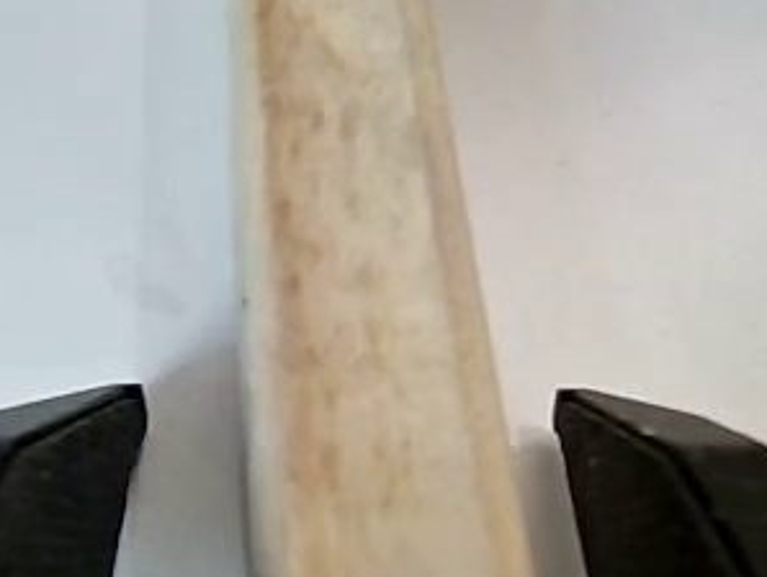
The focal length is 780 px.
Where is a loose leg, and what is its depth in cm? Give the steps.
Position in the image: (364, 305)
Edges: (245, 326), (476, 287)
Span in the image = √((476 − 245)² + (326 − 287)²) = 234 px
True span ≈ 2.4 cm
Distance from the camera = focal length × true span / span in the image = 780 × 2.4 / 234 = 8.0 cm
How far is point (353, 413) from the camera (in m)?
0.073
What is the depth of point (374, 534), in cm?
6.9
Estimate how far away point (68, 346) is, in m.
0.109
